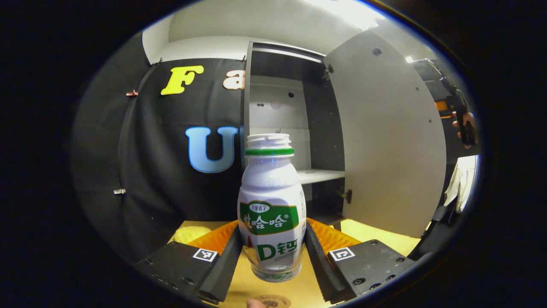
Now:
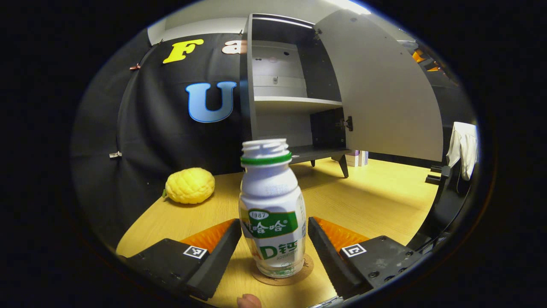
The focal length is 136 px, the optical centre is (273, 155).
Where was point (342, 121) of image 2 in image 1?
[342, 190]
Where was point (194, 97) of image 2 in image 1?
[194, 144]
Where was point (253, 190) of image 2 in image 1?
moved
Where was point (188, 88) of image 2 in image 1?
[187, 132]
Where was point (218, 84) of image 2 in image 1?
[218, 130]
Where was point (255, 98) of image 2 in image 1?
hidden
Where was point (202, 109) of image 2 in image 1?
[203, 158]
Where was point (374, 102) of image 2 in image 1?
[377, 182]
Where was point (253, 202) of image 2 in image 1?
moved
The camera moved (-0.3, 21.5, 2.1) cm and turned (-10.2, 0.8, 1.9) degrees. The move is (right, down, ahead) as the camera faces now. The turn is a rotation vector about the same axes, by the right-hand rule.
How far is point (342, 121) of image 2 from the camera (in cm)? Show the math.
In image 1: (342, 190)
Lens distortion: too large to triangulate
Depth by eye ~ 48.2 cm
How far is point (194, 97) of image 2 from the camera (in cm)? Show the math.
In image 1: (194, 144)
Lens distortion: too large to triangulate
Depth by eye ~ 67.7 cm
